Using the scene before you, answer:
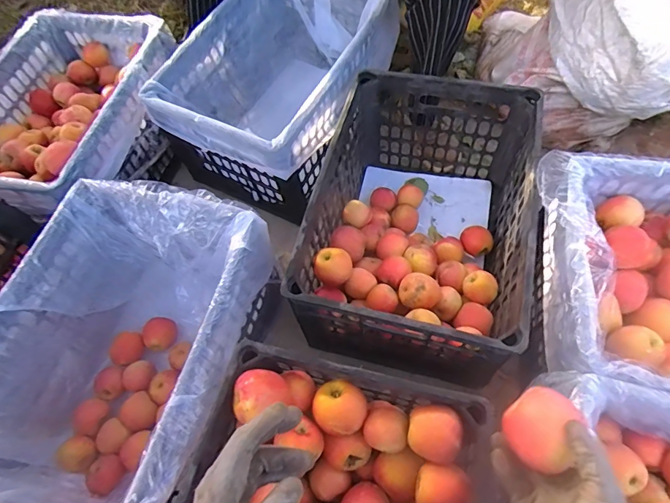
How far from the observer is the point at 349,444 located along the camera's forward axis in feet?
1.861

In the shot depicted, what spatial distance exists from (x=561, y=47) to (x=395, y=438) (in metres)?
0.832

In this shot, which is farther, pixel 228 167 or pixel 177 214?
pixel 228 167

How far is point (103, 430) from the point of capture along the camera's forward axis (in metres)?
0.752

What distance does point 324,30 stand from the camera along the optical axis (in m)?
1.093

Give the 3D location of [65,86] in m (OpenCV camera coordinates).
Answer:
(-0.637, -0.390, 0.993)

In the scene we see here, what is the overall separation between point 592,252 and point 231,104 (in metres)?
0.881

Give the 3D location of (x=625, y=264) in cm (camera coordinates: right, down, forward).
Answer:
(43.4, 1.9, 62.9)

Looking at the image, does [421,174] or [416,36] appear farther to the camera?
[421,174]

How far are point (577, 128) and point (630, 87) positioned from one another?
0.574 ft

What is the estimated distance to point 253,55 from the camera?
1078 millimetres

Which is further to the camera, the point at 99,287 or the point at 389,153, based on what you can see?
the point at 389,153

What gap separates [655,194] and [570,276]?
27.1cm

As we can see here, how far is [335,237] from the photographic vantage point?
0.809m

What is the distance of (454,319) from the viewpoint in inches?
28.86

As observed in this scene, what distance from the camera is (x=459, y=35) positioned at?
2.523 ft

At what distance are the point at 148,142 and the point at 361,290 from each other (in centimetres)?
61.2

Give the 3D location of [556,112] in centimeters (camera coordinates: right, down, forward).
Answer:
(49.6, -31.2, 94.2)

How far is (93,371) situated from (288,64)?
0.887 meters

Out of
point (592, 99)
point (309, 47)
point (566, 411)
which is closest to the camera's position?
point (566, 411)

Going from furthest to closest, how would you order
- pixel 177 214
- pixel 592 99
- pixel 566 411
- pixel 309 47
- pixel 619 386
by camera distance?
pixel 309 47
pixel 592 99
pixel 177 214
pixel 619 386
pixel 566 411

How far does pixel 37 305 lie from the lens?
0.689 meters

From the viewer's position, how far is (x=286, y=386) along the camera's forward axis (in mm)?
569
